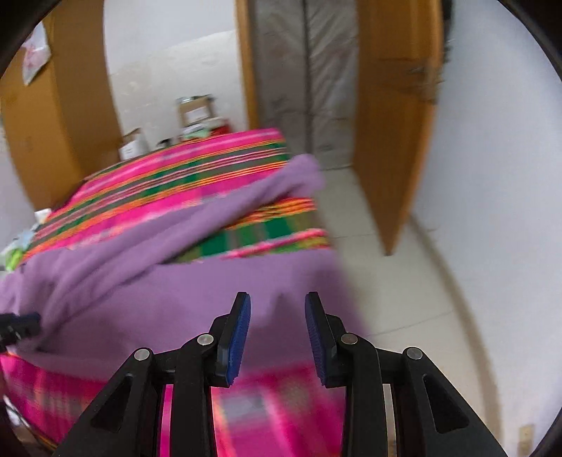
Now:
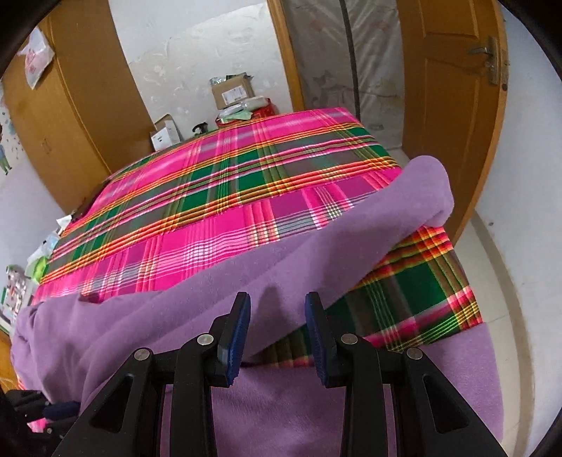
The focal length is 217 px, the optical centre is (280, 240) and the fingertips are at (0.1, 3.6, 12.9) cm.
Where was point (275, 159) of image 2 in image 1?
[211, 166]
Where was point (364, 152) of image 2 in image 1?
[272, 159]
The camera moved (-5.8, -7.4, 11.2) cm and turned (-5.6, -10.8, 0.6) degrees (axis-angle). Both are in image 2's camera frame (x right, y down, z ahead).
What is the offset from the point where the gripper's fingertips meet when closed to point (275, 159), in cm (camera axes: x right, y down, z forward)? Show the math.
Same point in image 1: (211, 166)
Lens distortion: too large to triangulate
Estimated depth: about 29.3 cm
Right of the camera: about -0.6 cm
Down from the camera: about -11.6 cm
From the fingertips = (right, down, depth) - fingertips = (-0.6, -11.6, 29.3) - (0.1, 3.6, 12.9) = (-0.7, -15.2, 16.4) cm
Between the fingers? no
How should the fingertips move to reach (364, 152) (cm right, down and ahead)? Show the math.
Same point in image 1: (272, 159)
Lens distortion: too large to triangulate
Estimated depth: about 26.4 cm
Right of the camera: about 11.6 cm
Down from the camera: about -12.1 cm
From the fingertips = (right, down, depth) - fingertips = (11.6, -12.1, 26.4) - (0.1, 3.6, 12.9) = (11.5, -15.7, 13.5) cm
Between the fingers? no
